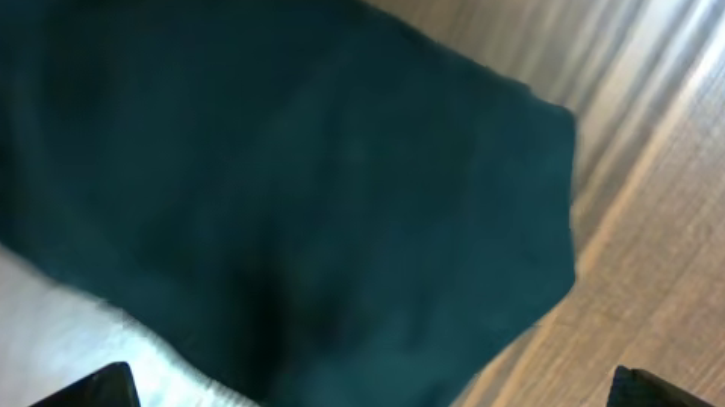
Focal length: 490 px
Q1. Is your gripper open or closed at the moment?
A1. Open

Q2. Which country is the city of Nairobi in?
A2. Kenya

Q3. What distance separates the surface at [642, 11] from the dark garment at pixel [253, 165]?
A3. 15.9 centimetres.

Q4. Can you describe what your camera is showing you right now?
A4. A piece of dark teal fabric lies across a brown surface with wood grain. Light glares off the surface at the lower left and upper right, and the picture is somewhat blurry. The black tips of my gripper show at the bottom edge.

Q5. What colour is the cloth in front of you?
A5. Dark teal

